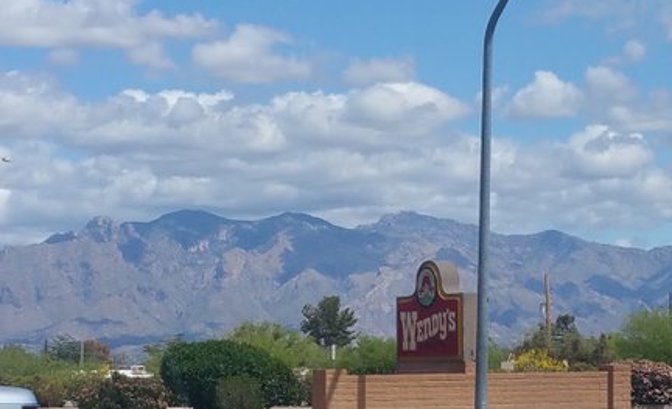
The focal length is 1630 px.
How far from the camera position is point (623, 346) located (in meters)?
64.5

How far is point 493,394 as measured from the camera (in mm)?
33617

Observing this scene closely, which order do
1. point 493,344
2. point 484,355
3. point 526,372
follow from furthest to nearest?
point 493,344
point 526,372
point 484,355

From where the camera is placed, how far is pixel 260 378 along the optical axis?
112ft

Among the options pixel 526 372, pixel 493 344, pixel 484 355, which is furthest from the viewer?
pixel 493 344

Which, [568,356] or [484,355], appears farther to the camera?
[568,356]

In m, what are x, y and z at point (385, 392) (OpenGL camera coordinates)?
(0.97, -3.71, -32.22)

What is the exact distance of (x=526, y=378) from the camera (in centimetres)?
3409

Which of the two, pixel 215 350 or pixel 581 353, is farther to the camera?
pixel 581 353

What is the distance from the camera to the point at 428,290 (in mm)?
36449

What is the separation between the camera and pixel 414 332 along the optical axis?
121 ft

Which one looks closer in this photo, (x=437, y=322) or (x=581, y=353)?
(x=437, y=322)

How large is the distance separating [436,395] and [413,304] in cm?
447

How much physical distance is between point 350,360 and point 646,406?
29.2ft

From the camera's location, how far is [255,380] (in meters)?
32.9

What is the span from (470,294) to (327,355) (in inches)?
949

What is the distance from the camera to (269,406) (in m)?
41.2

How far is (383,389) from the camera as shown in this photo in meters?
32.2

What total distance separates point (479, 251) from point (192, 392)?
260 inches

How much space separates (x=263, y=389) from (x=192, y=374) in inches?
145

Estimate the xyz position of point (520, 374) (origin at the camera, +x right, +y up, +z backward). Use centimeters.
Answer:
(388, -357, -3434)

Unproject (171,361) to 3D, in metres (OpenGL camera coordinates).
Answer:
(-3.28, -3.14, -32.61)

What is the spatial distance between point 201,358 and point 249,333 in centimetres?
2519
